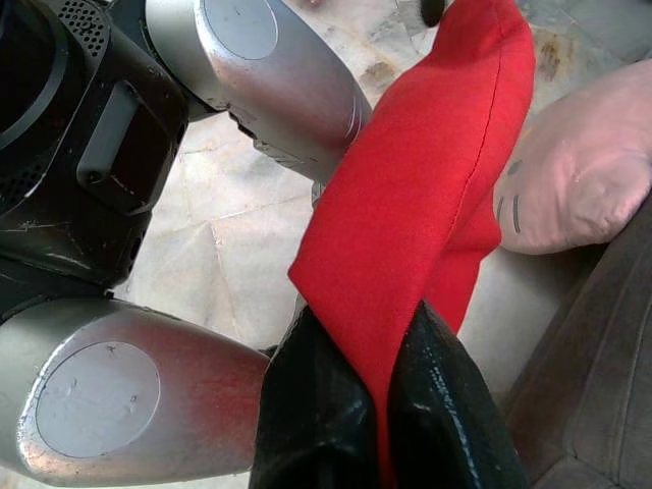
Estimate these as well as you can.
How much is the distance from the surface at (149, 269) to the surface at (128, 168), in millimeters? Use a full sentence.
Going straight from the surface at (149, 269) to the surface at (128, 168) covers 772 millimeters.

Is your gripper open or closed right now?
Closed on the red fabric.

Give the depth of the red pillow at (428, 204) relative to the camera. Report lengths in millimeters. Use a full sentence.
The red pillow at (428, 204) lies at roughly 76 millimeters from the camera.

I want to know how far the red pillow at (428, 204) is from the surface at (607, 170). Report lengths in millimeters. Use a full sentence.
Taking depth into account, the red pillow at (428, 204) and the surface at (607, 170) are 719 millimeters apart.

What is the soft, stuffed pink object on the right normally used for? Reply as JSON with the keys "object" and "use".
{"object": "soft pink stuffed cushion or plush", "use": "cuddling or resting against"}

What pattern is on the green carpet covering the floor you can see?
No green carpet; the floor is pale tile.

